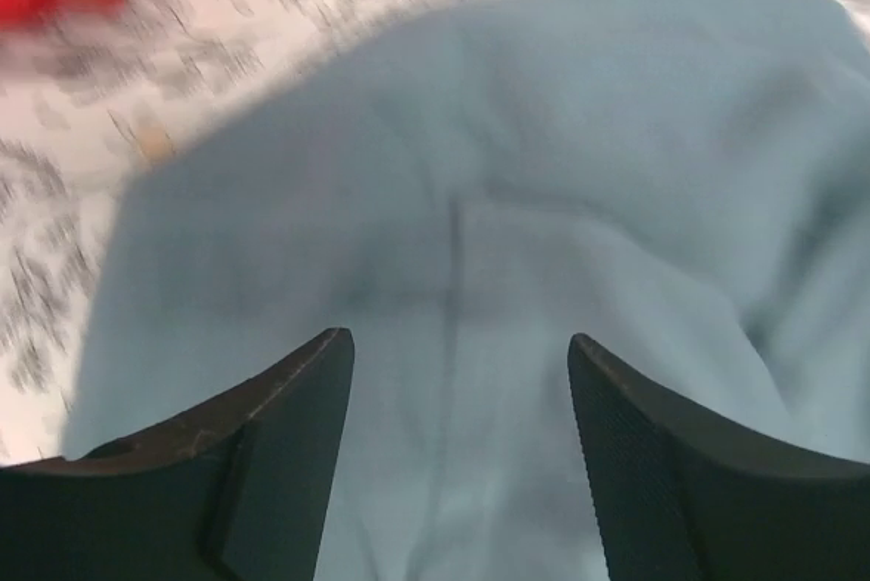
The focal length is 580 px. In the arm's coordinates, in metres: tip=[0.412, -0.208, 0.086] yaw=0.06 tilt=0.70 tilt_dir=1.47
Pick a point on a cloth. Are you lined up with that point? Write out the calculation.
Cloth: at (591, 167)
Where the gripper would land if it went straight down: (431, 284)
Offset right in the picture ≈ 0.061 m
Offset up in the picture ≈ 0.044 m
Picture right, in the arm's axes = (cos(yaw), sin(yaw)) = (cos(0.06), sin(0.06)) = (0.998, 0.060)
Picture up, in the arm's axes = (-sin(yaw), cos(yaw)) = (-0.060, 0.998)
Move = offset right × picture right + offset up × picture up = 0.061 × (0.998, 0.060) + 0.044 × (-0.060, 0.998) = (0.058, 0.048) m
Goal = tip + move = (0.412, -0.208) + (0.058, 0.048) = (0.470, -0.160) m
Distance to move = √(0.058² + 0.048²) = 0.075 m
Lined up (within 0.02 m)? 0.075 ≥ 0.02, so no
